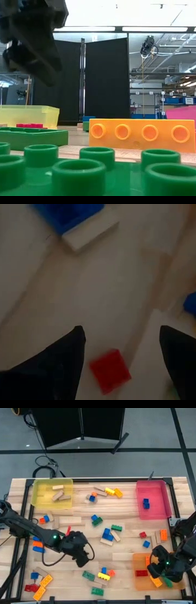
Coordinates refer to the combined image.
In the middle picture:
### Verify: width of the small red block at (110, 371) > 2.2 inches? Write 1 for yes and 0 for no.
0

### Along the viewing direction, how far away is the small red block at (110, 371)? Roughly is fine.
Close to 7 inches.

